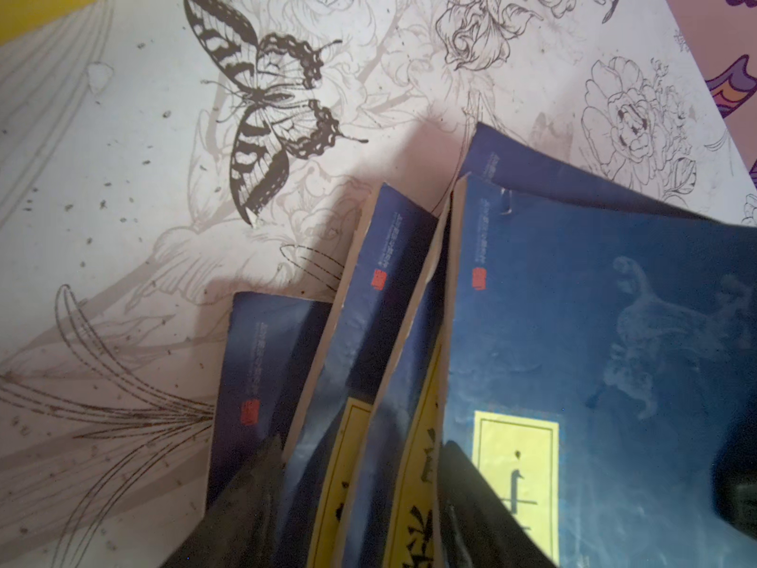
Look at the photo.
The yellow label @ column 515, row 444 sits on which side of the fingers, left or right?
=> right
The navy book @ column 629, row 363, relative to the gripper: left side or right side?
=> right
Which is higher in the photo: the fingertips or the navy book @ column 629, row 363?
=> the navy book @ column 629, row 363
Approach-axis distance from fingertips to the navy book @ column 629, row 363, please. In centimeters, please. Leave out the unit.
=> 2.6
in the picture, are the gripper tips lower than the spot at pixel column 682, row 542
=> no
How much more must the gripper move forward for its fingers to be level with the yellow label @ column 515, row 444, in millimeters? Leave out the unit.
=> 6
